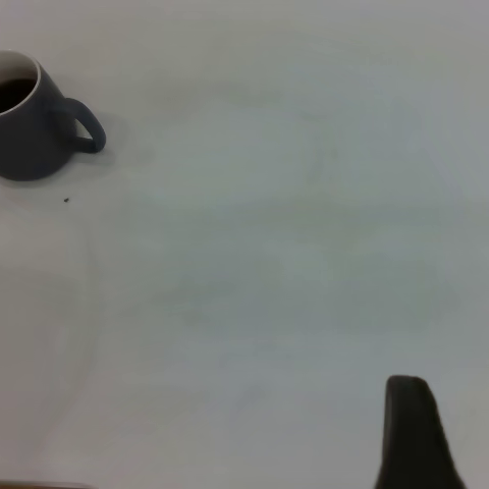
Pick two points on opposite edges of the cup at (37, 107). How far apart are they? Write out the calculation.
True size ≈ 10.1 cm
Edges: (37, 61), (37, 178)
Size in the image = 178 − 61 = 117 px
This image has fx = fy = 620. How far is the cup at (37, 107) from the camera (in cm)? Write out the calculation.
Distance = focal length × true size ÷ size in the image = 620 × 10.1 ÷ 117 = 53.5 cm
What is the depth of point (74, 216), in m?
0.535
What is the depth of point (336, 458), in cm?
44.1
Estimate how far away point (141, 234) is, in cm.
52.6
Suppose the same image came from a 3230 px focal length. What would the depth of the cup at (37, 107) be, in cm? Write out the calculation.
Distance = focal length × true size ÷ size in the image = 3230 × 10.1 ÷ 117 = 278.8 cm
